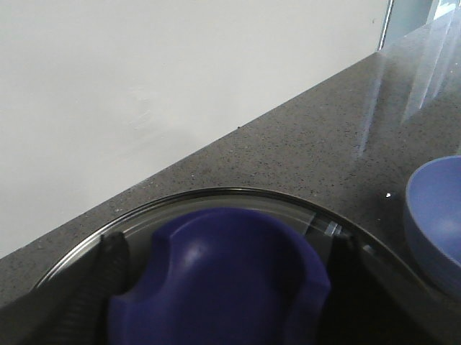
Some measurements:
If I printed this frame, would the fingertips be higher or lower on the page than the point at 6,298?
The fingertips are higher in the frame.
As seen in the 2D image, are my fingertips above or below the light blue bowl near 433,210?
In the 2D image, the fingertips are below the light blue bowl near 433,210.
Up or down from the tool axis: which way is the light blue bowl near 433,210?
It's down in the gripper's frame.
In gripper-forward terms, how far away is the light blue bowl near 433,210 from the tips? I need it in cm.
The light blue bowl near 433,210 is 20.6cm ahead.
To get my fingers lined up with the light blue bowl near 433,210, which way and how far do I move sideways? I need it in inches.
I'd say 7.8in to the right.
